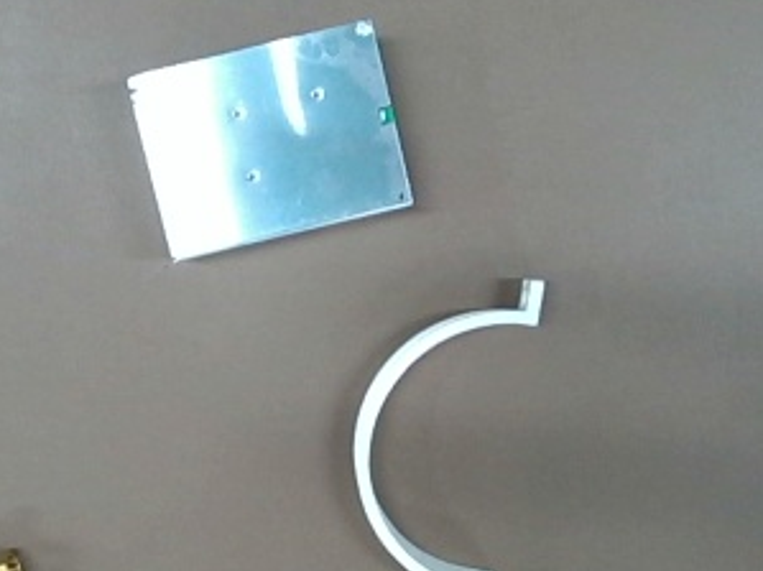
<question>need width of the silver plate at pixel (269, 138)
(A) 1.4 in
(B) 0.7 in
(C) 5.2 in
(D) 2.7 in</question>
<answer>C</answer>
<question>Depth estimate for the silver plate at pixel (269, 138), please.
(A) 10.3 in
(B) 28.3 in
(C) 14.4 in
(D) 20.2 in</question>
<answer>D</answer>
